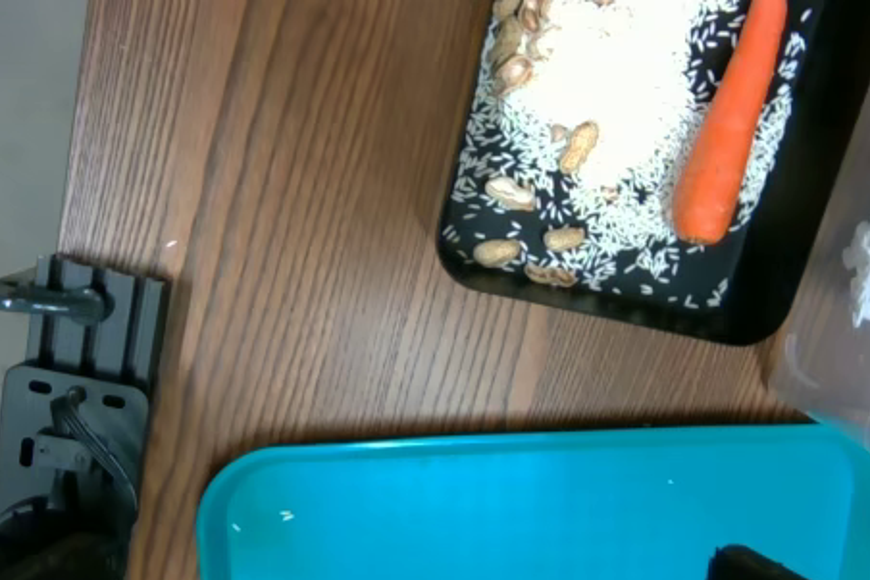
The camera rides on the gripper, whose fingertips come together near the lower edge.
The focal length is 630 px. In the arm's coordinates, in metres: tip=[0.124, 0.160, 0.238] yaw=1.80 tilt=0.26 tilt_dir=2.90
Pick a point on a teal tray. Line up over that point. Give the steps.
Teal tray: pixel (466, 565)
Going straight down, the gripper lands at: (354, 307)
Error right in the picture ≈ 0.066 m
Error up in the picture ≈ -0.157 m
Picture right, in the arm's axes = (cos(yaw), sin(yaw)) = (cos(1.80), sin(1.80)) = (-0.227, 0.974)
Picture up, in the arm's axes = (-sin(yaw), cos(yaw)) = (-0.974, -0.227)
Move = error right × picture right + error up × picture up = 0.066 × (-0.227, 0.974) + (-0.157) × (-0.974, -0.227) = (0.138, 0.100) m
Goal = tip + move = (0.124, 0.160) + (0.138, 0.100) = (0.262, 0.260) m
Distance to move = √(0.138² + 0.100²) = 0.170 m
Lined up before the move (within 0.02 m)? 0.170 ≥ 0.02, so no
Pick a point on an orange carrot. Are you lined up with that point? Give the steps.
Orange carrot: pixel (709, 185)
Going straight down, the gripper lands at: (354, 307)
Error right in the picture ≈ 0.175 m
Error up in the picture ≈ 0.065 m
Picture right, in the arm's axes = (cos(yaw), sin(yaw)) = (cos(1.80), sin(1.80)) = (-0.227, 0.974)
Picture up, in the arm's axes = (-sin(yaw), cos(yaw)) = (-0.974, -0.227)
Move = error right × picture right + error up × picture up = 0.175 × (-0.227, 0.974) + 0.065 × (-0.974, -0.227) = (-0.103, 0.156) m
Goal = tip + move = (0.124, 0.160) + (-0.103, 0.156) = (0.021, 0.316) m
Distance to move = √((-0.103)² + 0.156²) = 0.187 m
Lined up (within 0.02 m)? 0.187 ≥ 0.02, so no
